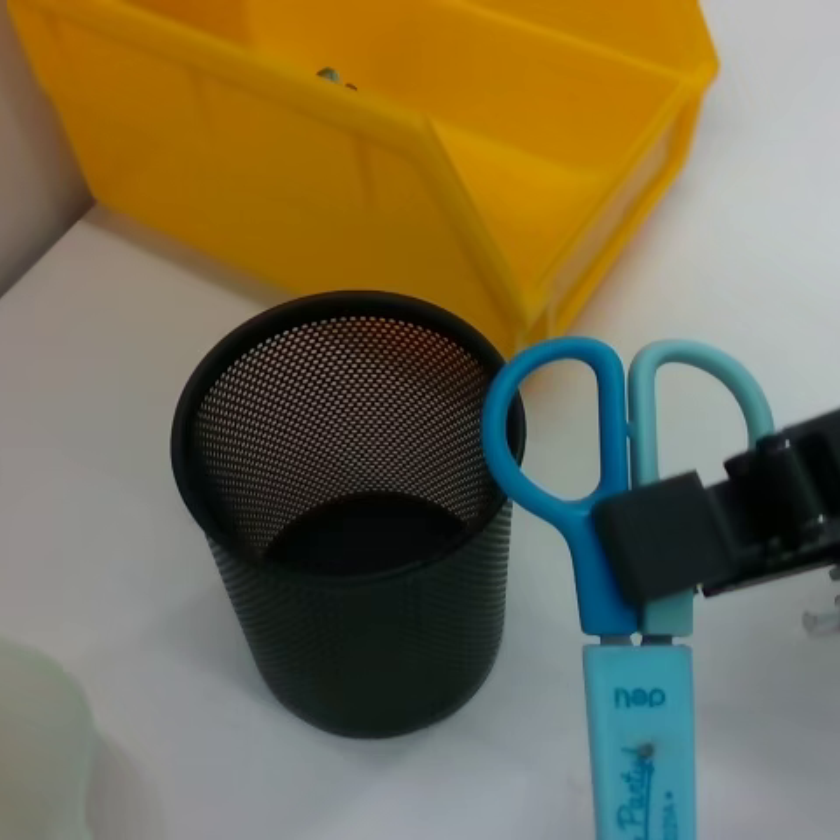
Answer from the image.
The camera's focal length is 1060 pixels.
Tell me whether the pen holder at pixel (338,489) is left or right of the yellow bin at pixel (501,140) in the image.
left
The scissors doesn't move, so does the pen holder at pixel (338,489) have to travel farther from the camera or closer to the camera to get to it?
closer
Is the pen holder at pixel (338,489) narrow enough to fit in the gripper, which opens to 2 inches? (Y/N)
N
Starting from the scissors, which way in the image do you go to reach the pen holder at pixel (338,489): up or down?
up
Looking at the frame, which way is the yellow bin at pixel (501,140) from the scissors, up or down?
up
